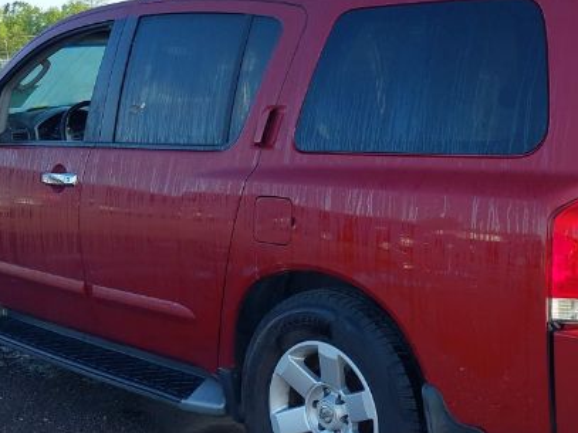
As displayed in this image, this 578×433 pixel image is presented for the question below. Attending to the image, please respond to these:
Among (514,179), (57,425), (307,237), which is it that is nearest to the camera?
(514,179)

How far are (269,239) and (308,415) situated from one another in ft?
2.14

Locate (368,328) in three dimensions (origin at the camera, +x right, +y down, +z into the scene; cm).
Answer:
(26, 37, 330)

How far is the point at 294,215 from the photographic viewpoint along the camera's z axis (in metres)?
3.53

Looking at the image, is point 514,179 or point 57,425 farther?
point 57,425

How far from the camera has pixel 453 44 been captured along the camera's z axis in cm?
324

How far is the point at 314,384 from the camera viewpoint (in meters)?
3.56

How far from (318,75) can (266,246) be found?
25.5 inches

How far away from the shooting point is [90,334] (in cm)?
469

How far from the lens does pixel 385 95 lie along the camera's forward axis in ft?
11.1

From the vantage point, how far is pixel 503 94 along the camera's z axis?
306 centimetres

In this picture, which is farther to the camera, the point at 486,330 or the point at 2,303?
the point at 2,303

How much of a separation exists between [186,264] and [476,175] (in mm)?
1406

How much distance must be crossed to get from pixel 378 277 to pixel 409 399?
41cm

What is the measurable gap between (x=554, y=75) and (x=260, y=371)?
154cm

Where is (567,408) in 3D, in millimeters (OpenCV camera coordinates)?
(819, 564, 2891)

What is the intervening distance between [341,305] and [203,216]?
775 millimetres

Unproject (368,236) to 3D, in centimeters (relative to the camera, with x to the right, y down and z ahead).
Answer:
(26, 7, 328)

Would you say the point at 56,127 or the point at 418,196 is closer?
the point at 418,196

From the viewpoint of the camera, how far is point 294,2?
3.79 metres

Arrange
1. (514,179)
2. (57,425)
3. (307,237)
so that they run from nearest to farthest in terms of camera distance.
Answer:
(514,179) < (307,237) < (57,425)

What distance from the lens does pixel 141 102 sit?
172 inches

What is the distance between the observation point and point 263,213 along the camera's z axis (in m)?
3.66
